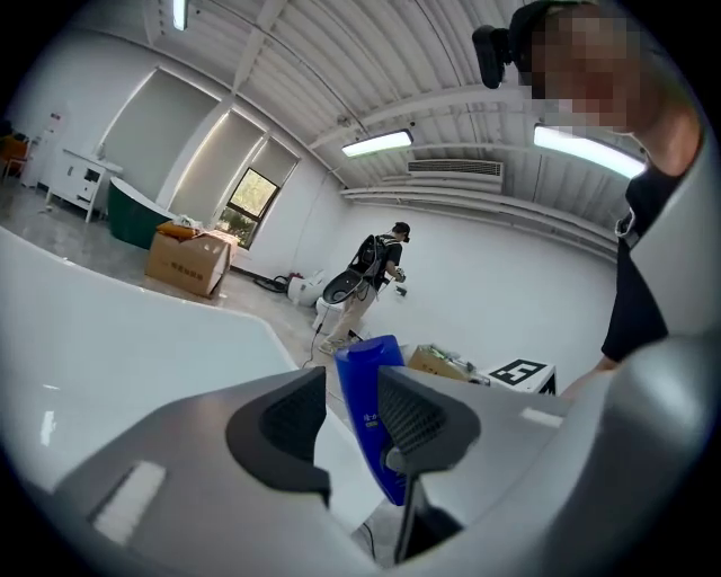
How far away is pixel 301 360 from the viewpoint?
4.966 ft

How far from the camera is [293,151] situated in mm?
2786

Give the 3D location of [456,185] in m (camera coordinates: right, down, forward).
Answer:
(1.386, -1.395, 1.977)

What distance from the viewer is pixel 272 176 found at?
280.0 cm

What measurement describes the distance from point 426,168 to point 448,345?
2.45 metres

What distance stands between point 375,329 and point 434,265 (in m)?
1.36

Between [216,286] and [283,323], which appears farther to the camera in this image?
[283,323]

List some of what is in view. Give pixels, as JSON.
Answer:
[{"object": "bottle", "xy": [363, 382]}]

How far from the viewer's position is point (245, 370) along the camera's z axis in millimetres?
545

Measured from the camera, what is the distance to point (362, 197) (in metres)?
3.44

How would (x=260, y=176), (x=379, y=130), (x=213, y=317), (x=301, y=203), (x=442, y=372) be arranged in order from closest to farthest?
(x=213, y=317), (x=442, y=372), (x=379, y=130), (x=260, y=176), (x=301, y=203)

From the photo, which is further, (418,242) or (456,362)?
(418,242)

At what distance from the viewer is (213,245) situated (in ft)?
4.42

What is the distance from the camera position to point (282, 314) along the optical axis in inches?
89.17

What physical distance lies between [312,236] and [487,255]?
11.060 feet

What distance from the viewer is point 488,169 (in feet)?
4.81

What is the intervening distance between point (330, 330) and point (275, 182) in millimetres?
3027

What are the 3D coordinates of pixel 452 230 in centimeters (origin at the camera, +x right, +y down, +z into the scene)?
(152.0, -87.8, 245.3)
